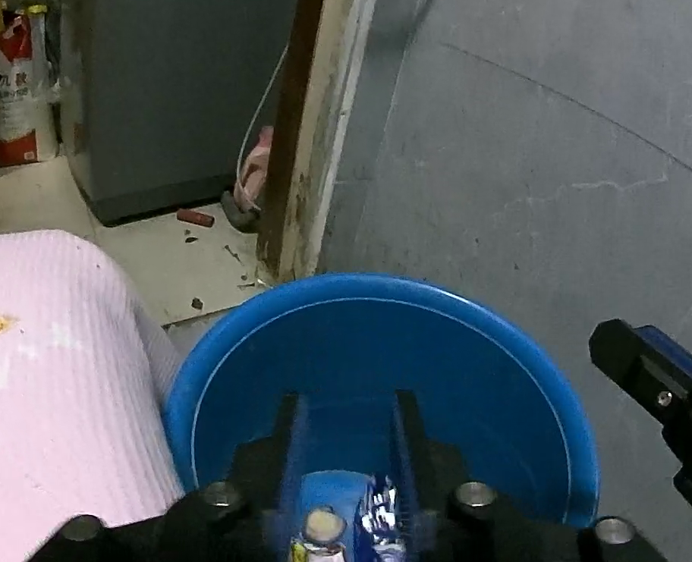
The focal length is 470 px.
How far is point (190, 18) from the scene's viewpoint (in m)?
0.837

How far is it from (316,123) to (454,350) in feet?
1.825

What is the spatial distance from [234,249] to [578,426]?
91.5cm

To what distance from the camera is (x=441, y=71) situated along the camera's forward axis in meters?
0.697

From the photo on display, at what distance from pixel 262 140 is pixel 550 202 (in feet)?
2.425

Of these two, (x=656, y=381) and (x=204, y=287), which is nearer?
(x=656, y=381)

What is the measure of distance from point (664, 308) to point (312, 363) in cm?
44.1

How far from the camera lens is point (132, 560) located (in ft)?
0.222

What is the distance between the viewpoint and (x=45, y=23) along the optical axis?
1068mm

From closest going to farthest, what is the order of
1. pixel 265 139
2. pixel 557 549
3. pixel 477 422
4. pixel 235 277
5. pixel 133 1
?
pixel 557 549 → pixel 477 422 → pixel 133 1 → pixel 235 277 → pixel 265 139

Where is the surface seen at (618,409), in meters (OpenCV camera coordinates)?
(0.386, 0.180, 0.559)

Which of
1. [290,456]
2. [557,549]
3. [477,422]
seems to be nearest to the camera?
[557,549]

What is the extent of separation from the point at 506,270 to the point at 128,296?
1.934 ft

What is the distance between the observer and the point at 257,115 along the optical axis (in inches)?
42.26

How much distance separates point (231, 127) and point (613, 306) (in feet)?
3.012

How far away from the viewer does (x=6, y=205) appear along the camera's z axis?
102.7cm

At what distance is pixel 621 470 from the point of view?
560 mm

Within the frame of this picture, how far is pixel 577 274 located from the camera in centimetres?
58.6

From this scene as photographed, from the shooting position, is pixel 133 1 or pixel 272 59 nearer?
pixel 133 1

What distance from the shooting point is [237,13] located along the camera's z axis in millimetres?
893

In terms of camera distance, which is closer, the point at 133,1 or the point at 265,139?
the point at 133,1

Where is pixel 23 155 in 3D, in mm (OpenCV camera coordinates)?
(-1014, -401, 1174)

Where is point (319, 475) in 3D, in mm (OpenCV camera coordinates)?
(-29, 220, 493)
